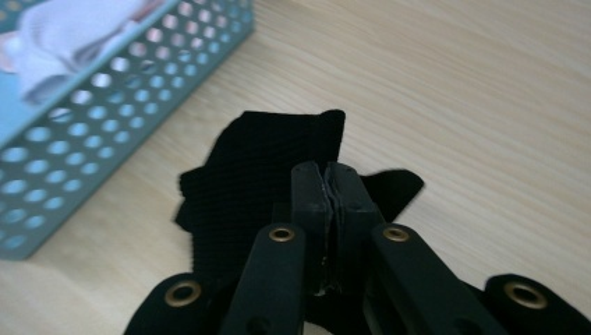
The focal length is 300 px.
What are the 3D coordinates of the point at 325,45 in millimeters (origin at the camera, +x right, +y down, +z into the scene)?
(29, -116, 287)

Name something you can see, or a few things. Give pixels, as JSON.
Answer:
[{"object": "black cloth", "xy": [265, 173]}]

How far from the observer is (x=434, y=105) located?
25.7 centimetres

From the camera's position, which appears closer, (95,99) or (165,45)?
(95,99)

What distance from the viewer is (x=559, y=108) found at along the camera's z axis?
0.255 meters

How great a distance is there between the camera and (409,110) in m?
0.255

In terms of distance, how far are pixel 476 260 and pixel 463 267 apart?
0.034ft

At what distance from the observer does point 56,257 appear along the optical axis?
0.673 feet

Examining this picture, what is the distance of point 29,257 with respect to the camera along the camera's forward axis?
205 millimetres

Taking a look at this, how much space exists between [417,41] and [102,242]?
12.43 inches

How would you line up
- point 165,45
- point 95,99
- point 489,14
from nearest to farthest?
point 95,99
point 165,45
point 489,14

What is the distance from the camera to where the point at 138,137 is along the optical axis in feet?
0.767

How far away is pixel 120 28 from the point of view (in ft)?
0.861

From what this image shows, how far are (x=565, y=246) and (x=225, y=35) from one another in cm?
30.3

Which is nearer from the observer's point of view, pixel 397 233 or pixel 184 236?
pixel 397 233

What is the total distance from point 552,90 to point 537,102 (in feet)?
0.073

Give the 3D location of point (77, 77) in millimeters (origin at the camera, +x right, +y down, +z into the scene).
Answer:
(-121, -50, 167)

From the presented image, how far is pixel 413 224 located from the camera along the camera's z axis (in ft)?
0.702
